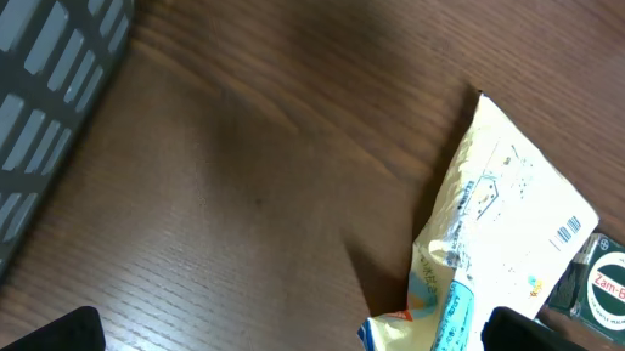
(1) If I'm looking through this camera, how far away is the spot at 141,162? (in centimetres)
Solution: 25.1
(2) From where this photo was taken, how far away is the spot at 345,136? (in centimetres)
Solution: 28.4
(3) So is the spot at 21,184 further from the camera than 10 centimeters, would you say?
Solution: Yes.
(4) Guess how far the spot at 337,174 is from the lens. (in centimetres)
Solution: 28.0
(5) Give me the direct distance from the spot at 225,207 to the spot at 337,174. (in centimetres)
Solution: 8.1
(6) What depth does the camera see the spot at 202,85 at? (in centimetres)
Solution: 26.5
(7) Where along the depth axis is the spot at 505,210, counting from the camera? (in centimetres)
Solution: 25.3
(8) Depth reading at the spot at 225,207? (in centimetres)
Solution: 26.0
